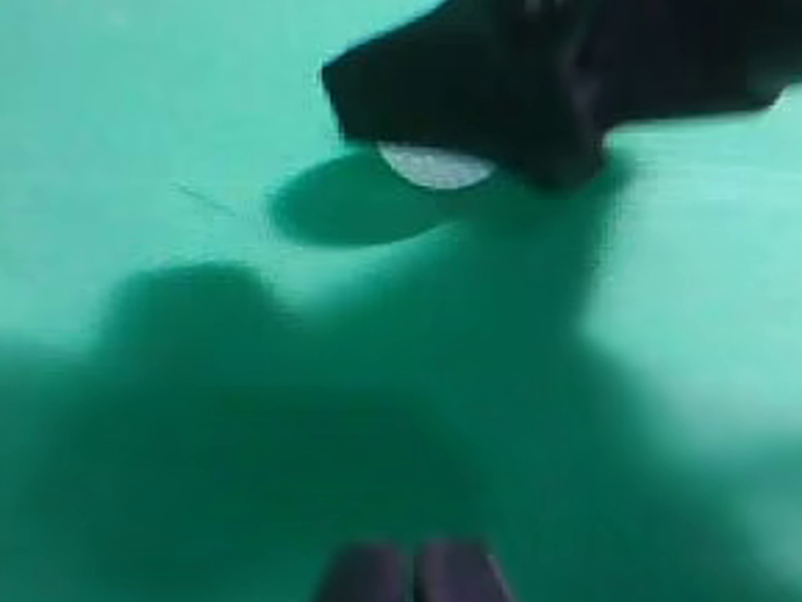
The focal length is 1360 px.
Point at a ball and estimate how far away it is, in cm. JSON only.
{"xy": [431, 170], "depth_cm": 36.1}
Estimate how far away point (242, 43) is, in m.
0.430
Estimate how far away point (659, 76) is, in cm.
29.1
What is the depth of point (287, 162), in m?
0.388
